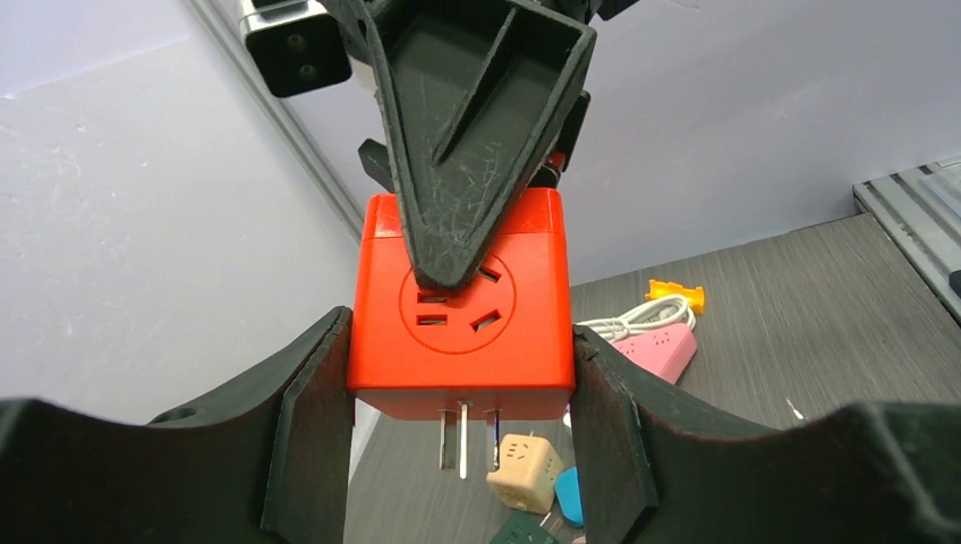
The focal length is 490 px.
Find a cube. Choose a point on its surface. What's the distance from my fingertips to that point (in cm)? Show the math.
Where the fingertips would meet: pixel (469, 333), depth ≈ 14.9 cm
Cube: pixel (459, 306), depth ≈ 12.6 cm
Forward = object depth - fingertip depth = 12.6 - 14.9 = -2.3 cm
Right of the fingertips ≈ -0.2 cm
Down from the fingertips ≈ -1.0 cm
Straight-line distance = sqrt(forward^2 + right^2 + down^2) = sqrt((-2.3)^2 + (-0.2)^2 + (-1.0)^2) = 2.5 cm
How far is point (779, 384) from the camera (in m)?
0.497
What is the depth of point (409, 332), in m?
0.124
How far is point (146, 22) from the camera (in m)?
0.622
